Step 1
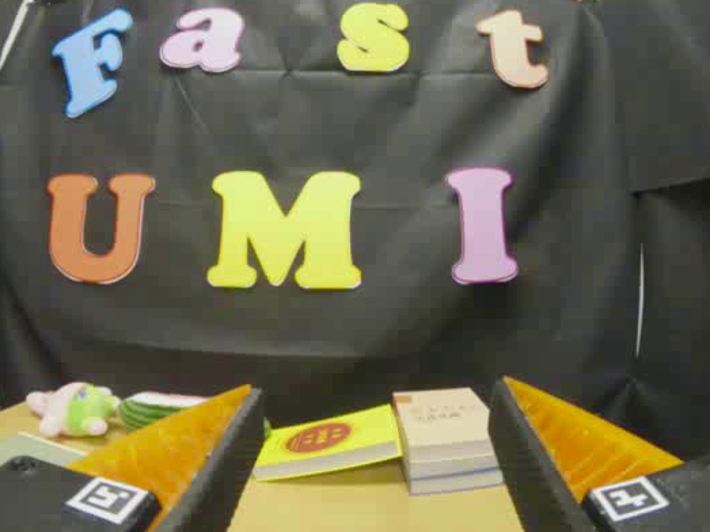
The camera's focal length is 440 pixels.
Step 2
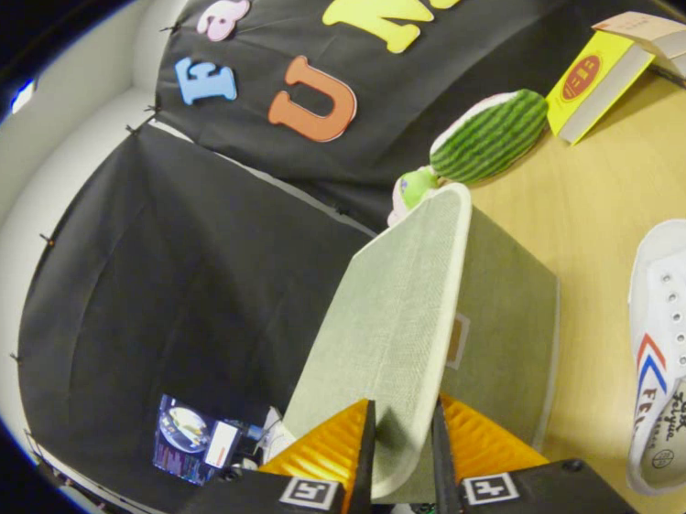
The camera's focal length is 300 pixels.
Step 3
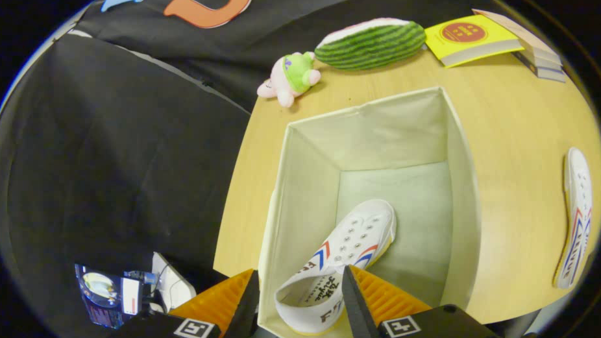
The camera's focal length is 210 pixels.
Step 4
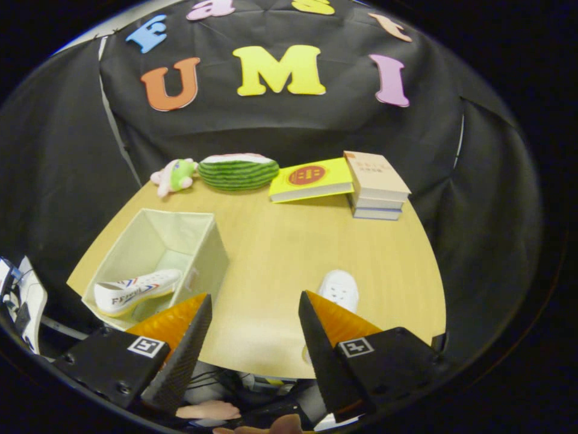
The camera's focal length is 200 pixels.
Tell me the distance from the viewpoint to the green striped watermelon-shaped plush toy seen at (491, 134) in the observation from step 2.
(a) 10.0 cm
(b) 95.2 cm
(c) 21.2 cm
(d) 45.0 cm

d

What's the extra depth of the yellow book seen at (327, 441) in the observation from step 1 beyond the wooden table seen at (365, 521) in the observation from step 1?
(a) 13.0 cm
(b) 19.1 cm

b

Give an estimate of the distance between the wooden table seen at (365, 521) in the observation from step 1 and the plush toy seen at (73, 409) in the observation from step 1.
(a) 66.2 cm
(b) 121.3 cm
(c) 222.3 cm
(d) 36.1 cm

a

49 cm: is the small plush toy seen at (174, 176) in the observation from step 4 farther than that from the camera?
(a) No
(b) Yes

b

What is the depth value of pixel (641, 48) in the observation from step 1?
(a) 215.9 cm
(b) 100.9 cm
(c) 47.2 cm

b

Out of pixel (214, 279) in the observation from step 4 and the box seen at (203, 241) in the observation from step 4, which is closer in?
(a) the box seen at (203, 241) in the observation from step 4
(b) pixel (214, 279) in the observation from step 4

a

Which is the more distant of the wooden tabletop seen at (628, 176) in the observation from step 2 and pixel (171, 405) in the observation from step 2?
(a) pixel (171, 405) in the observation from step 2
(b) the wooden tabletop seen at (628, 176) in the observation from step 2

a

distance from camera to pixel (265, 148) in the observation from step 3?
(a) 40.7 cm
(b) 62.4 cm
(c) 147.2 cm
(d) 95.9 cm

b

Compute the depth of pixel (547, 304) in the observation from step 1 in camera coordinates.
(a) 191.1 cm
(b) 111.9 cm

b

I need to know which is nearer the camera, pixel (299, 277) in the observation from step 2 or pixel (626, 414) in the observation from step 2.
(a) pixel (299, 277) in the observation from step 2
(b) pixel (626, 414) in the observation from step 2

b

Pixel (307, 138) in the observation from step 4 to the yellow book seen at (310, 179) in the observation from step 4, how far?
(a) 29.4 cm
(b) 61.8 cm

a

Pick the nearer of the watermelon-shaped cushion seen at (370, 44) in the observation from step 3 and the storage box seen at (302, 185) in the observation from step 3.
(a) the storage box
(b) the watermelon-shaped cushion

a

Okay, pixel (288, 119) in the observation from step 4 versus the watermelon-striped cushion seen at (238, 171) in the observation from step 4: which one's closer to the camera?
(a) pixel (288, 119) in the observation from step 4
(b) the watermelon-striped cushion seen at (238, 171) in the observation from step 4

b

